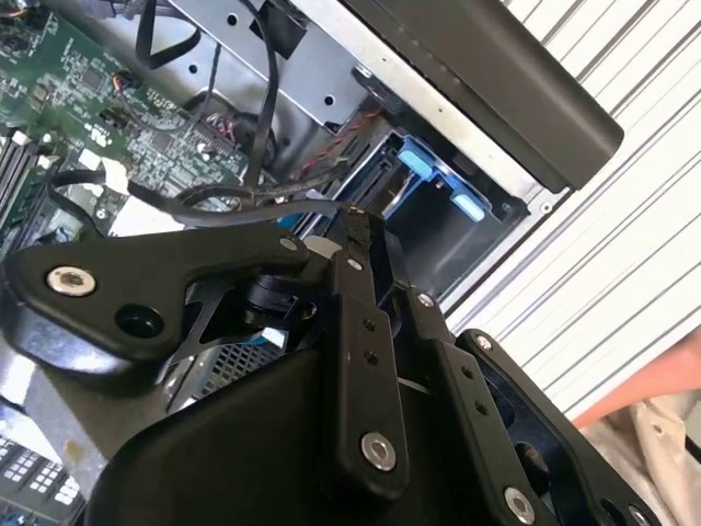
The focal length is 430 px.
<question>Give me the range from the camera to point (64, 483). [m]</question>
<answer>0.342 metres</answer>
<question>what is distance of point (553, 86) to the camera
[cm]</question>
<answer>16.3 centimetres</answer>
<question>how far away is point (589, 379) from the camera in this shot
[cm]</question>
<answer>43.6 centimetres</answer>
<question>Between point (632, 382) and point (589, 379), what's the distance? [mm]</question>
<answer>150 millimetres</answer>
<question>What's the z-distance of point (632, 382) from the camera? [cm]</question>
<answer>53.4 centimetres</answer>
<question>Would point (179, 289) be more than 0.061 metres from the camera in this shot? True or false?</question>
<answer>true</answer>
